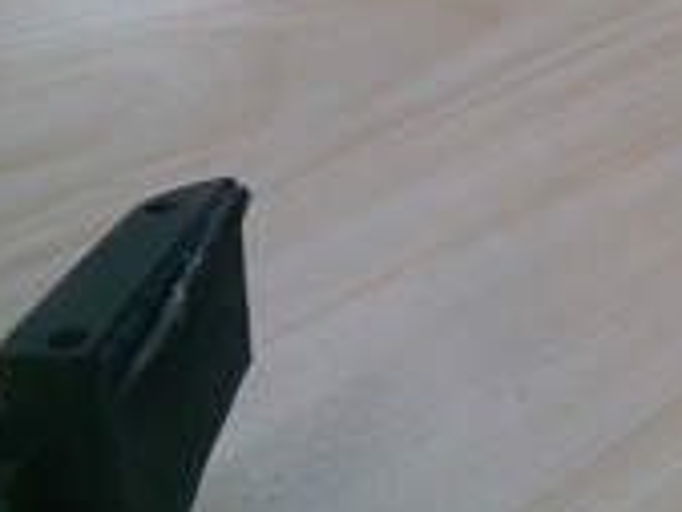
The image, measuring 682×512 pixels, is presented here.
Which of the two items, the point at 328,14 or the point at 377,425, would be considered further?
the point at 328,14

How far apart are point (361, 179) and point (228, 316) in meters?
0.084

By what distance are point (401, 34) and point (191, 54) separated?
0.048 m

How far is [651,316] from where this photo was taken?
16.8 centimetres

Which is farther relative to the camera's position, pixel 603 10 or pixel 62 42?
pixel 603 10

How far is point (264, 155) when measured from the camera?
176 millimetres

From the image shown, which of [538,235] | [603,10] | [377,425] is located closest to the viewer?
[377,425]

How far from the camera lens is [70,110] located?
0.175 m

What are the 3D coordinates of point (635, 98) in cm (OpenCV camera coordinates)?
(7.1, -3.8, 20.1)

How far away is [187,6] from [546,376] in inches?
4.38

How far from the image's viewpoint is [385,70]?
194 millimetres

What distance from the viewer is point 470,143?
186 mm

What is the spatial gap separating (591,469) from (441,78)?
0.300 feet

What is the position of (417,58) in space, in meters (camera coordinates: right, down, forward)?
(0.018, -0.045, 0.197)

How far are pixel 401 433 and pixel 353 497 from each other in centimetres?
1.3

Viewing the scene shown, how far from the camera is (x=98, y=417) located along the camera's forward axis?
70 millimetres

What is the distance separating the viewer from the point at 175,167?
0.563ft

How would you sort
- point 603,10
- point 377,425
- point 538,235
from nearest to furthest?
point 377,425 → point 538,235 → point 603,10

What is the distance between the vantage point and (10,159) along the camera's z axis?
168mm

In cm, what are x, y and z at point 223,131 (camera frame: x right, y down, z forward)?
(-2.3, -2.5, 17.8)

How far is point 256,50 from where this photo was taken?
0.191 m

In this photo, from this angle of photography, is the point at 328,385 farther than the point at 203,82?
No
